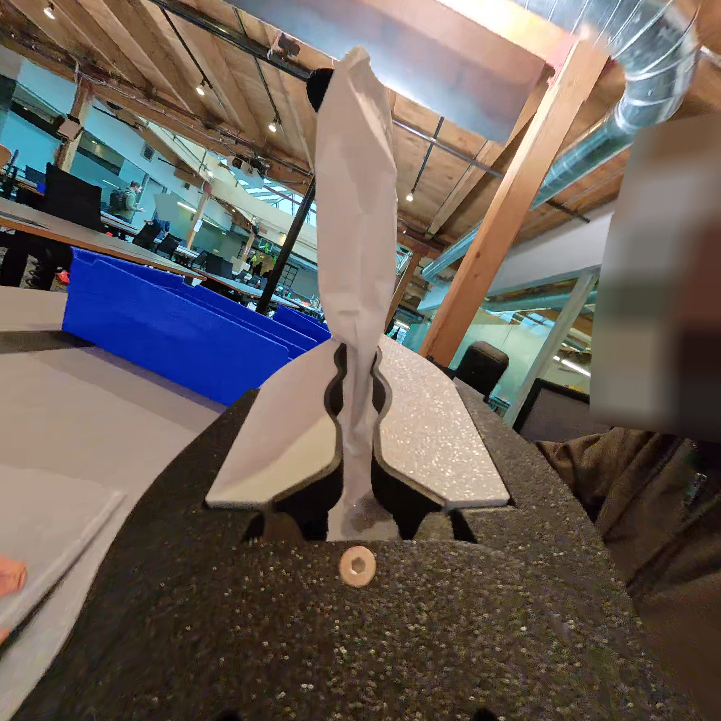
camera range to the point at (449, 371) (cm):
39.4
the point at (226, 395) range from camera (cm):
38.0
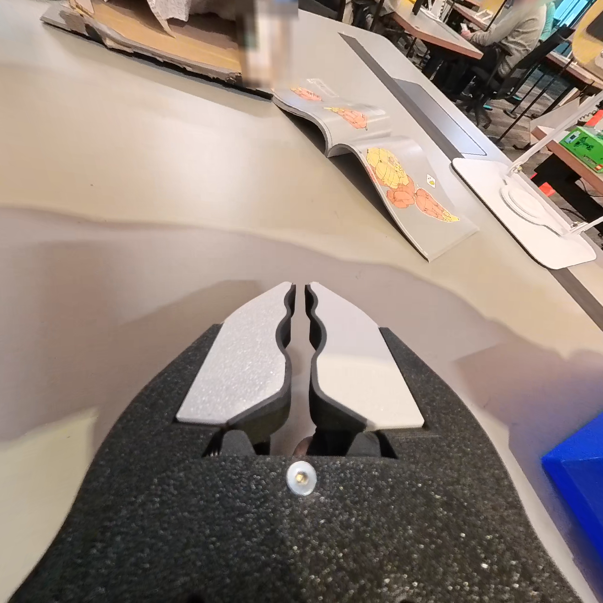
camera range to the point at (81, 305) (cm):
15.3
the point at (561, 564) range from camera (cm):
15.8
